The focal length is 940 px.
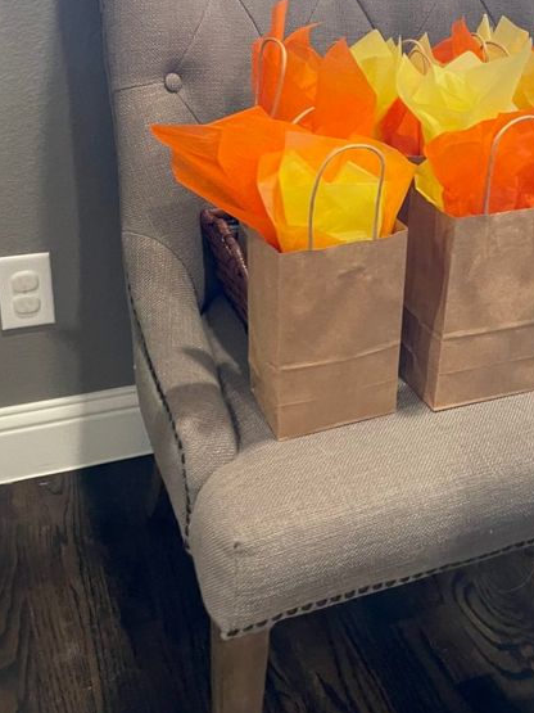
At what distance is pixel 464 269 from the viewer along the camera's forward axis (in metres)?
0.86

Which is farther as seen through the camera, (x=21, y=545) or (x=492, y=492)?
(x=21, y=545)

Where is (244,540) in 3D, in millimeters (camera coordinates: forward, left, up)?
(805, 18, -154)

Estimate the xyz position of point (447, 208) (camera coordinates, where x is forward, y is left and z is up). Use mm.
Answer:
(865, -170, 139)

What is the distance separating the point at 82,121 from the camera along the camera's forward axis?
51.9 inches

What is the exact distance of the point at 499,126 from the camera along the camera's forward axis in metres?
0.81

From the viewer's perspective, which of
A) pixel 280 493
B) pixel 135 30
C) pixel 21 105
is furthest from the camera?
pixel 21 105

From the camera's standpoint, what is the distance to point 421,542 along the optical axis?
86cm

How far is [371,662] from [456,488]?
47cm

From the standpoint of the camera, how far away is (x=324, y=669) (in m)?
1.23

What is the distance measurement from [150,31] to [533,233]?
473mm

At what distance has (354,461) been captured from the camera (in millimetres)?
868

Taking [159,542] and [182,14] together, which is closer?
[182,14]

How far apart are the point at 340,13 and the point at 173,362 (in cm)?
49

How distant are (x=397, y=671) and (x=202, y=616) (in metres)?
0.27

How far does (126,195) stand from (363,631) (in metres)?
0.66

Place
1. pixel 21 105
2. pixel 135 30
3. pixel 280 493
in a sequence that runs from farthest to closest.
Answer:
pixel 21 105 → pixel 135 30 → pixel 280 493

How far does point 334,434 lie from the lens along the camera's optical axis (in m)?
0.90

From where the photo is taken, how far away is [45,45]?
1255mm

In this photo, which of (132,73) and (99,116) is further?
(99,116)

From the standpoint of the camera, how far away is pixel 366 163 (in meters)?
0.82

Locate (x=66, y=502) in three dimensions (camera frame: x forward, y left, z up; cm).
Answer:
(151, 31, -23)

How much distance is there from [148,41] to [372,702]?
32.8 inches
